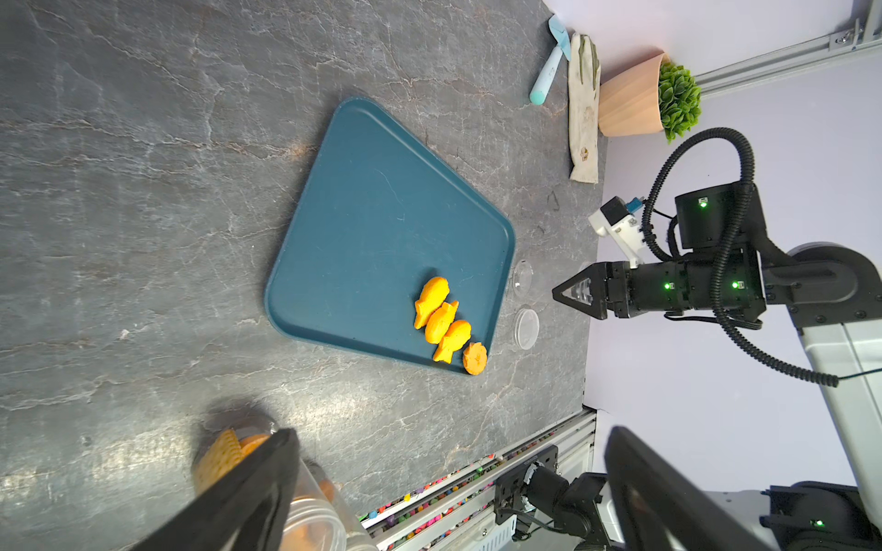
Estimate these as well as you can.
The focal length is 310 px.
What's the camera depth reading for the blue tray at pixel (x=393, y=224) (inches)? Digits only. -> 13.1
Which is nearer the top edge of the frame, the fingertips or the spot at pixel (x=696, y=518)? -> the fingertips
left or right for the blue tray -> left
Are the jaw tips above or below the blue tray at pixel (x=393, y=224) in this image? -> below
